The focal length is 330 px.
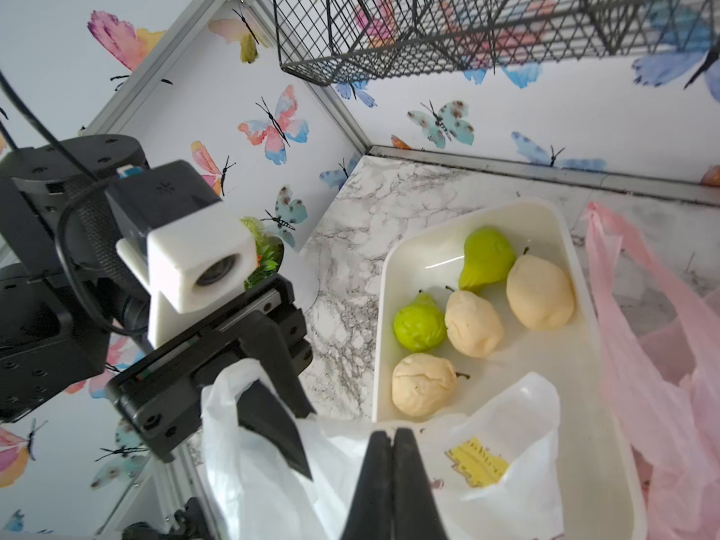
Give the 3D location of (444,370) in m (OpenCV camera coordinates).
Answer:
(0.101, 0.110, 0.379)

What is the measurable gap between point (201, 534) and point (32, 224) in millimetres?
571

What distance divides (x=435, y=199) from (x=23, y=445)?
83.0cm

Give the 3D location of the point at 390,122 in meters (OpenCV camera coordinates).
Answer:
(0.069, -0.293, 0.684)

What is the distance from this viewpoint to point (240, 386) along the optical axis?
0.144 meters

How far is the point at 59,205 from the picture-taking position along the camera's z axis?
167mm

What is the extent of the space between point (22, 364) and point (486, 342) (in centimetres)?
37.5

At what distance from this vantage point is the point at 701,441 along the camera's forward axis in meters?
0.182

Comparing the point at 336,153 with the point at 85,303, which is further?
the point at 336,153

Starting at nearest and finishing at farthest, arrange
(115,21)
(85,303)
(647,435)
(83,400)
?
1. (85,303)
2. (647,435)
3. (115,21)
4. (83,400)

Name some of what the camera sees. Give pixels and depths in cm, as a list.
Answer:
- white tray (387, 299): 46.6 cm

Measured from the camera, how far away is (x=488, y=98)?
472 millimetres

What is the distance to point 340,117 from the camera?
0.759 metres

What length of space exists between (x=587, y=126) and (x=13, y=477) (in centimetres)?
105.6

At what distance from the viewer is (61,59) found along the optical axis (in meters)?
0.505

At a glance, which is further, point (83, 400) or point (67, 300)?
point (83, 400)

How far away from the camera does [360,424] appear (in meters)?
0.148

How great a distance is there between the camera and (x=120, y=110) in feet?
1.739
